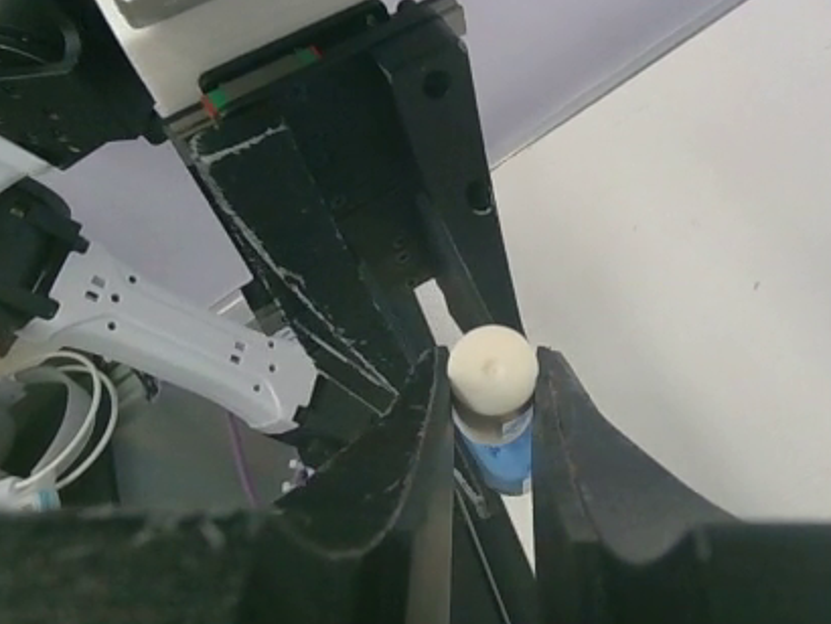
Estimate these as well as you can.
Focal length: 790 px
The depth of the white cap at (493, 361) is 13 centimeters.
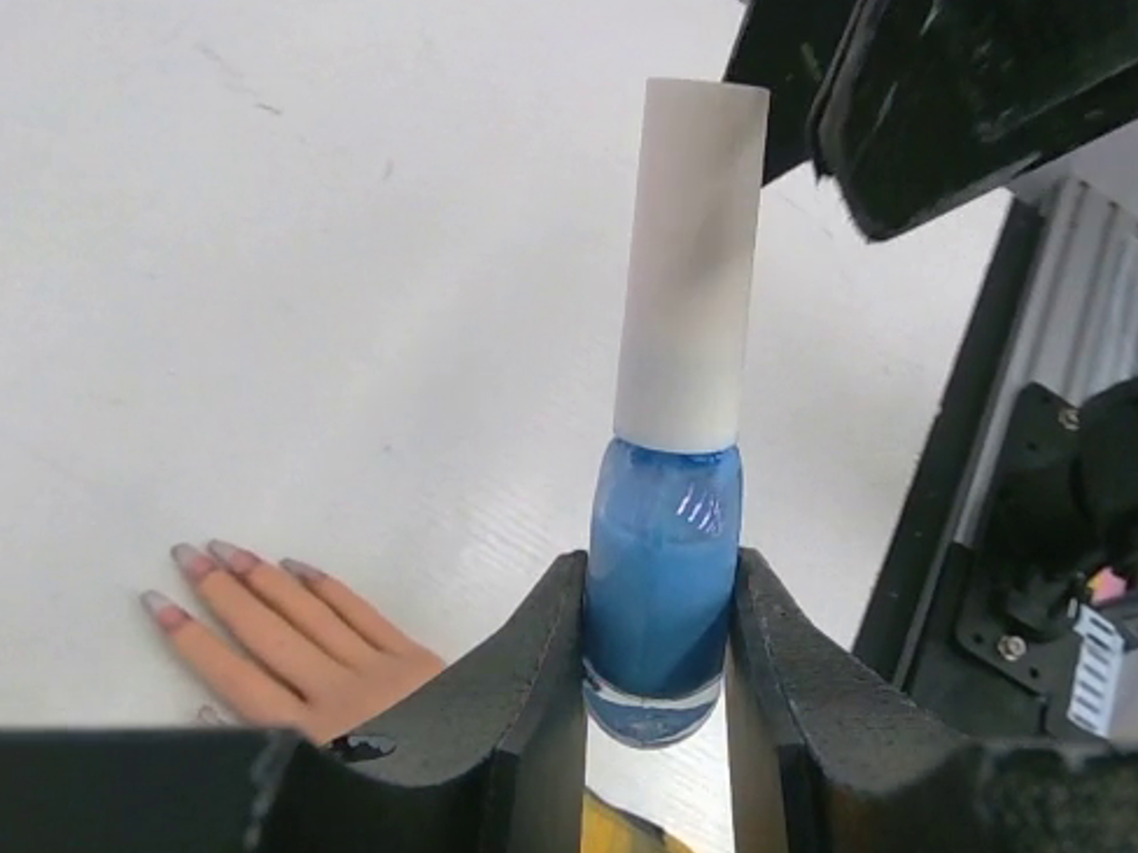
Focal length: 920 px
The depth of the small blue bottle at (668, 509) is 12 centimeters.
